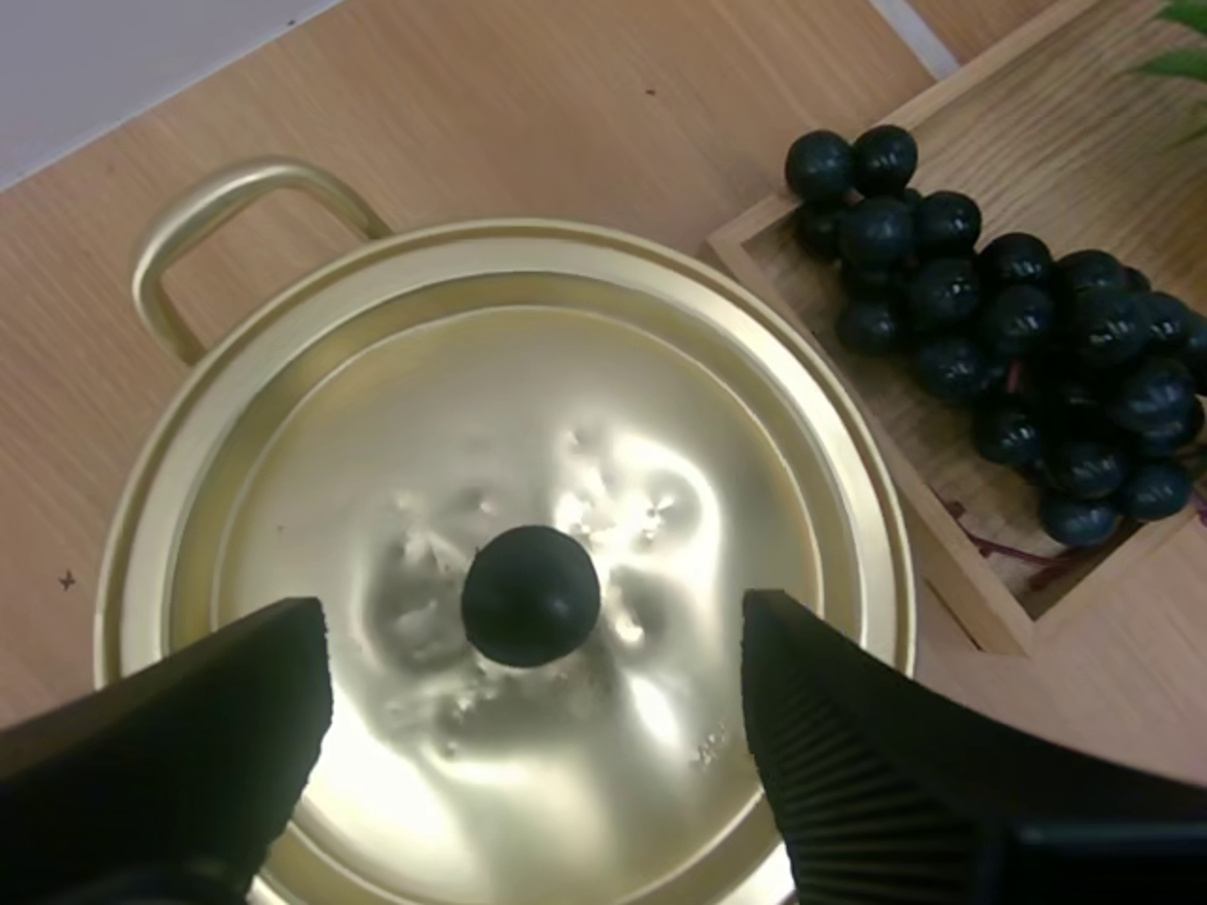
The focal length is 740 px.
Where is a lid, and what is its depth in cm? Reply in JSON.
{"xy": [472, 381], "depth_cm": 16.6}
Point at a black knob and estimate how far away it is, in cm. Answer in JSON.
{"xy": [530, 594], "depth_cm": 12.9}
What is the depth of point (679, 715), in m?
0.156
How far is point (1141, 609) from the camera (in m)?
0.248
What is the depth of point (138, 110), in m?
0.239
